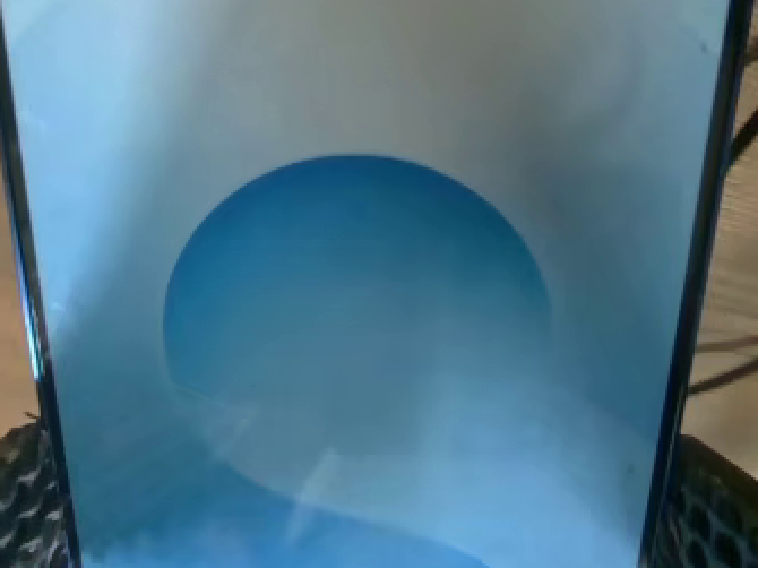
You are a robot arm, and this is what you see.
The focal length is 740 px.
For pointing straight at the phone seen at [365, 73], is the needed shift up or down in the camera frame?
up
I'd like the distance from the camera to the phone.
~7.4cm
